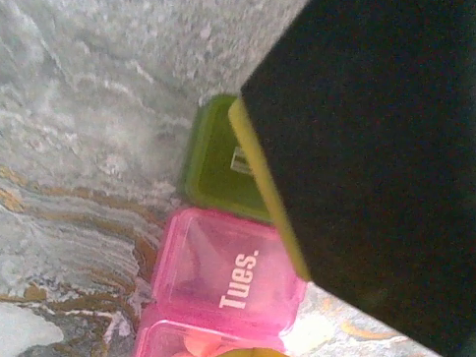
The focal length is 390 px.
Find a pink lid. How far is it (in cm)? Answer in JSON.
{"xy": [224, 274], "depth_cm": 10.0}
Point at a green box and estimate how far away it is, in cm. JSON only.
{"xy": [217, 180], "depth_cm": 9.5}
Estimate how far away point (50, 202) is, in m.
0.104
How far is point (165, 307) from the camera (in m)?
0.096
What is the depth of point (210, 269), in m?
0.098
